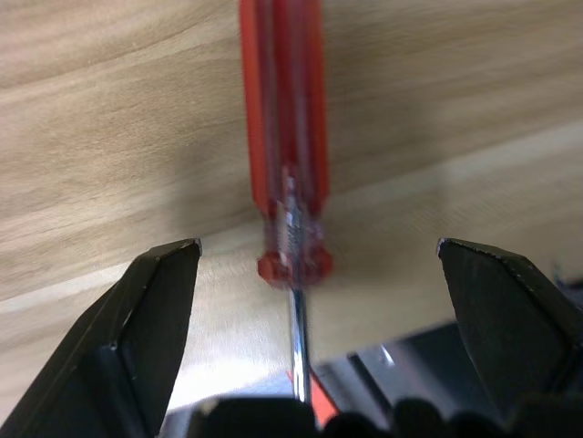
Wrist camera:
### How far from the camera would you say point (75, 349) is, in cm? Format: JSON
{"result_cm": 6.0}

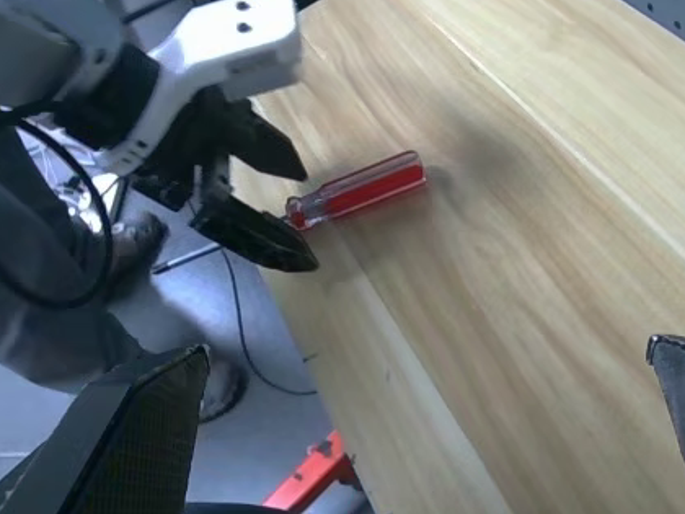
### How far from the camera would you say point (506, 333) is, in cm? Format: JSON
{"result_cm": 30.0}

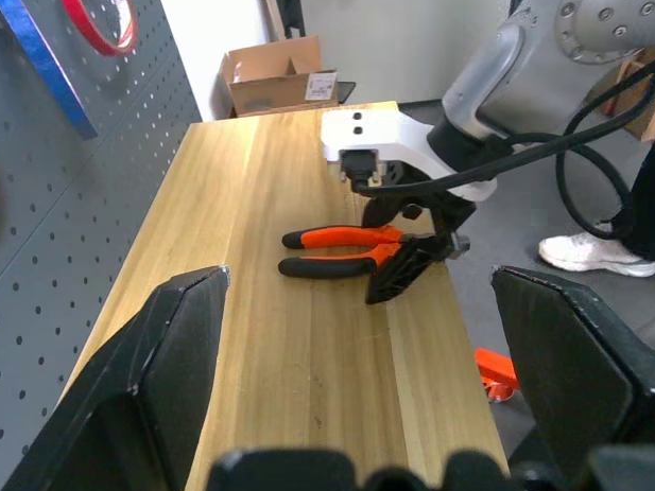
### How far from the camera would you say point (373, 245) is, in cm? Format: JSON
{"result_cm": 34.9}

